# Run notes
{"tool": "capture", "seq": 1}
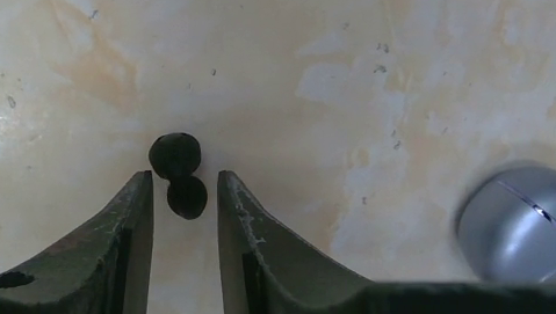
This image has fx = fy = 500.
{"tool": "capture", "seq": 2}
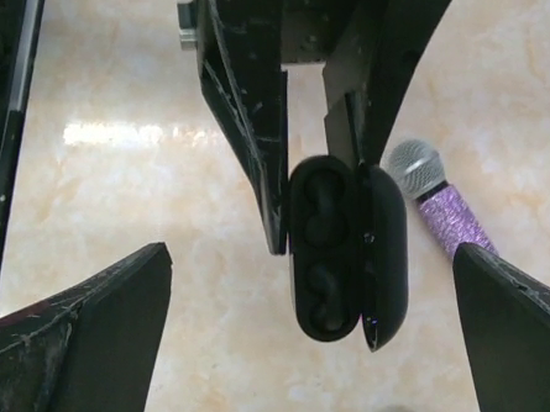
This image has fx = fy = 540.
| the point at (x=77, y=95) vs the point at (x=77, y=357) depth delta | 0.415 m. |
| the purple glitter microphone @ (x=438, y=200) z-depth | 0.474 m. |
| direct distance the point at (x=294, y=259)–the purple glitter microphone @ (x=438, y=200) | 0.324 m. |
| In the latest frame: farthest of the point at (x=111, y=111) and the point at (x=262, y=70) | The point at (x=111, y=111). |
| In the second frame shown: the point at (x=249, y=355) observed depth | 0.466 m. |
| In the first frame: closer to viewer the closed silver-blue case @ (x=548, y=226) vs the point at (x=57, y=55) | The point at (x=57, y=55). |
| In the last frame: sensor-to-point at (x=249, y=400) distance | 0.456 m. |
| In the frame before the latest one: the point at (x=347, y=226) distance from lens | 0.186 m. |
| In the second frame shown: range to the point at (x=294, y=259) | 0.184 m. |
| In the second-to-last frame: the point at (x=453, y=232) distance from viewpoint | 0.200 m. |
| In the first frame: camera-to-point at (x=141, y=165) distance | 0.156 m. |
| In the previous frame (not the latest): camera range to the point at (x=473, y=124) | 0.185 m. |
